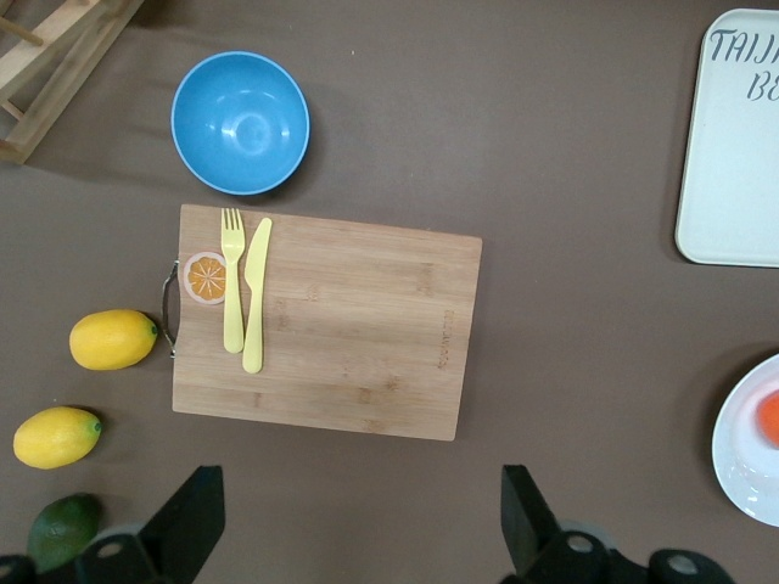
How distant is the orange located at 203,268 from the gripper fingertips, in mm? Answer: About 412mm from the orange located at 203,268.
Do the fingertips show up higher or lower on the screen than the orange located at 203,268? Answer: In the picture, the fingertips appear lower than the orange located at 203,268.
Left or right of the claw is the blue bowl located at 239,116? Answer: My answer: left.
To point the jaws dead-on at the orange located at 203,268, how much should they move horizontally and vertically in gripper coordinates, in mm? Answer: Go 197mm left and 63mm up.
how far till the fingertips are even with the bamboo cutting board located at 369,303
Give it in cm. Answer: 36.2cm ahead.
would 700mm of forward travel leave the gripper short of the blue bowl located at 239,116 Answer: No
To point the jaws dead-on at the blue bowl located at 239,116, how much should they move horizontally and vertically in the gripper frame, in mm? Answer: Move 153mm left and 223mm up.
